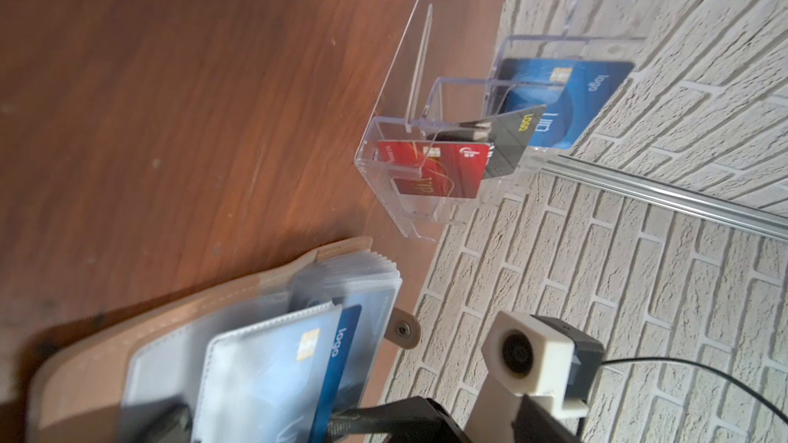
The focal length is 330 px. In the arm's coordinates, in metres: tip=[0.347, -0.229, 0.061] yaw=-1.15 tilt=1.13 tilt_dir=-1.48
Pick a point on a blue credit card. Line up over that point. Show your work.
Blue credit card: pixel (593, 80)
Spot straight below the gripper: (257, 356)
Offset right in the picture: about 0.158 m
Offset up in the picture: about 0.041 m
Picture right, in the arm's axes = (cos(yaw), sin(yaw)) = (cos(-1.15), sin(-1.15)) = (0.408, -0.913)
Picture up, in the arm's axes = (-sin(yaw), cos(yaw)) = (0.913, 0.408)
Move = offset right * picture right + offset up * picture up = 0.158 * (0.408, -0.913) + 0.041 * (0.913, 0.408) = (0.102, -0.128) m
Goal = tip + move = (0.347, -0.229) + (0.102, -0.128) = (0.449, -0.357) m
Length of the move = sqrt(0.102^2 + (-0.128)^2) = 0.164 m
Lined up to begin with (within 0.02 m)? 0.164 >= 0.02, so no
